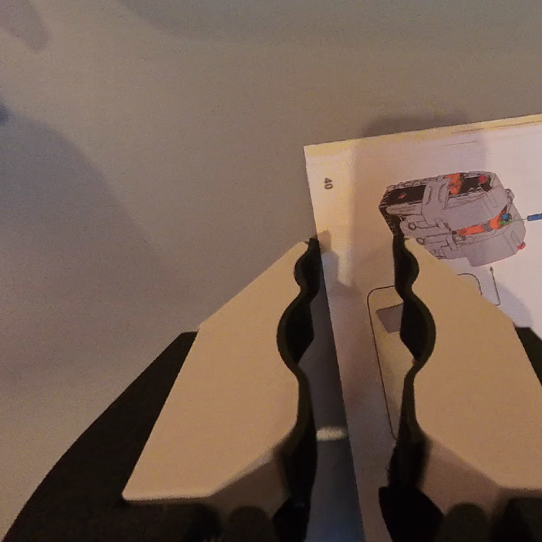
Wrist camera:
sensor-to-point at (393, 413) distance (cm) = 14
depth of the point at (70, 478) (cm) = 7
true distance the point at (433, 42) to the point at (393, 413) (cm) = 14
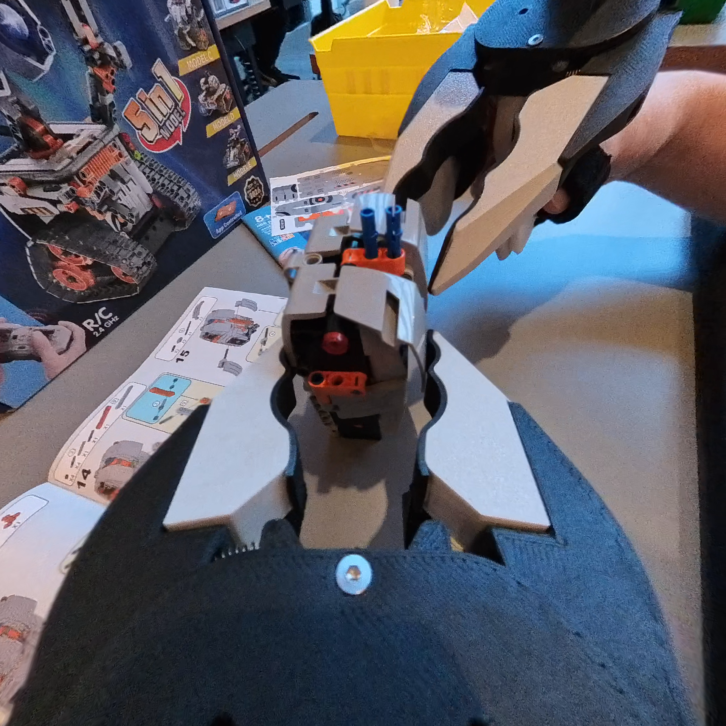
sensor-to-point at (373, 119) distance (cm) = 41
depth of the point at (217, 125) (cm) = 28
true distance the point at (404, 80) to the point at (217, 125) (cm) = 22
